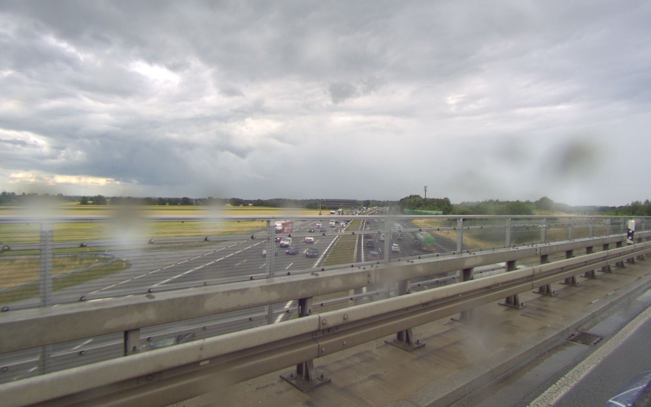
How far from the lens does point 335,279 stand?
138 ft

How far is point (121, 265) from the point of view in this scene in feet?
163

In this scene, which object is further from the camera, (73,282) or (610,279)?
(73,282)

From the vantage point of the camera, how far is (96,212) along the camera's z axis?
2.93 m

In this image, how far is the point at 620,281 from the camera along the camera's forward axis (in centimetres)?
794

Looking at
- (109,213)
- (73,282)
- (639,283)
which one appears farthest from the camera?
(73,282)

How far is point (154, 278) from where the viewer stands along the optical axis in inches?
1675

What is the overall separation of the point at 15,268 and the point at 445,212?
201 feet

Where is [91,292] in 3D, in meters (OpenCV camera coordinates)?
(-22.05, 8.00, 35.52)

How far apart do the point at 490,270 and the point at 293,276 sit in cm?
4183

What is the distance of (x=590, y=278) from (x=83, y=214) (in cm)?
896

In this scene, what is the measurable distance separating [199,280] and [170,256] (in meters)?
42.5

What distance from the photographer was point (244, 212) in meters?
3.89

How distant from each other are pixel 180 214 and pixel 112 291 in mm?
38828

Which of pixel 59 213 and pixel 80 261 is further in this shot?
pixel 80 261

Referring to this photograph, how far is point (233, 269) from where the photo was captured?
50.6 m

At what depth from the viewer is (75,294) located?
34.4 meters

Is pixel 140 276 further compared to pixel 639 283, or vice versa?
pixel 140 276

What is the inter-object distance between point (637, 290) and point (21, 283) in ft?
151

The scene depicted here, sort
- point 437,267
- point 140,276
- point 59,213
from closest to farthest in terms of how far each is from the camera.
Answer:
point 59,213 < point 140,276 < point 437,267

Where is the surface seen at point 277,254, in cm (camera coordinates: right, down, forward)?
(-51, 52, 409)

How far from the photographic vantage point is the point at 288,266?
55048 mm

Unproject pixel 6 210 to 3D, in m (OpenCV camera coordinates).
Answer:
(-2.12, 0.05, 2.49)
